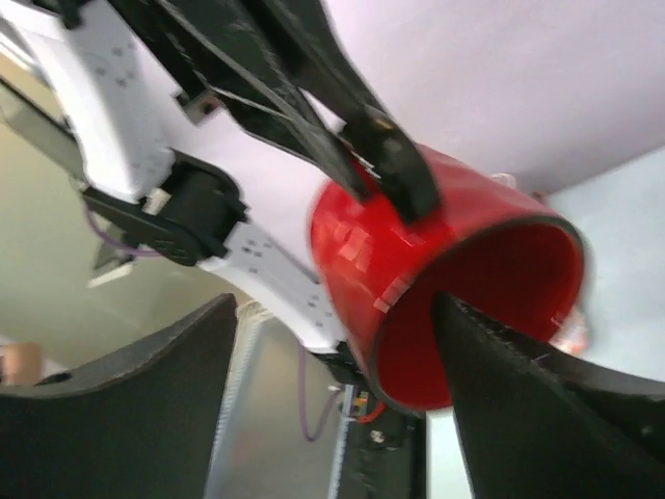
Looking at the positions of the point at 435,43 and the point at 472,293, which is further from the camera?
the point at 435,43

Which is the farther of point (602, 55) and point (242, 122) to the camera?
point (602, 55)

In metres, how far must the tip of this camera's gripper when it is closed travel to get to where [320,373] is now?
0.619

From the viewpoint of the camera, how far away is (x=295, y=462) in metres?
0.636

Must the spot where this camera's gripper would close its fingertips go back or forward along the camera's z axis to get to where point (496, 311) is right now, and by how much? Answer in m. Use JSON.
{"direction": "forward", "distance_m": 0.034}

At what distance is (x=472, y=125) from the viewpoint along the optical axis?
633mm

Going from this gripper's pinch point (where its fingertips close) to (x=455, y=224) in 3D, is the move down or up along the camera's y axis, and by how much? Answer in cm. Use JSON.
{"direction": "up", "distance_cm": 2.5}

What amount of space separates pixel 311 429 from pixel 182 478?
609 mm

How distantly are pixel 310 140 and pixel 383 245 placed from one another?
1.85 inches

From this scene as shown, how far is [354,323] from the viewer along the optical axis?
0.137 meters

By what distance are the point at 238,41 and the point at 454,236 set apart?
3.70 inches

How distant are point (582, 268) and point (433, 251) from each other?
0.066 meters

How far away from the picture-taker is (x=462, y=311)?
0.117 meters

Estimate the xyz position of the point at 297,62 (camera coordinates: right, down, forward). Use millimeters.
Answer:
(-13, -64, 136)

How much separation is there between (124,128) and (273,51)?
238 millimetres

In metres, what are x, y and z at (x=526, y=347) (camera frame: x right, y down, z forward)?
(0.042, 0.021, 0.090)

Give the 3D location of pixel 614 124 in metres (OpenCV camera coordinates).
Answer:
(0.405, -0.187, 0.587)

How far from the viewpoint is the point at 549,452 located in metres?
0.068

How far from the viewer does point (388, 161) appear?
125mm

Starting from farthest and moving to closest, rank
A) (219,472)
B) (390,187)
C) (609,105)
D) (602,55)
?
(219,472), (609,105), (602,55), (390,187)

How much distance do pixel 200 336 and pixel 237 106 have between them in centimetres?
11.6

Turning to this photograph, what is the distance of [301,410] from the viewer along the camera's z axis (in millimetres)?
705

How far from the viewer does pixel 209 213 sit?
403 millimetres

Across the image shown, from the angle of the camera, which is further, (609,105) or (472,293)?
(609,105)

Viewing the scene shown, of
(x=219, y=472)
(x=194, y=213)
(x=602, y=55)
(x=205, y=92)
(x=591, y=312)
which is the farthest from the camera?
(x=219, y=472)

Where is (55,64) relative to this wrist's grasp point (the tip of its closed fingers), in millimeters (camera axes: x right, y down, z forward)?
(-189, -144, 122)

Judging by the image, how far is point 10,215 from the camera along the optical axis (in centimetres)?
112.0
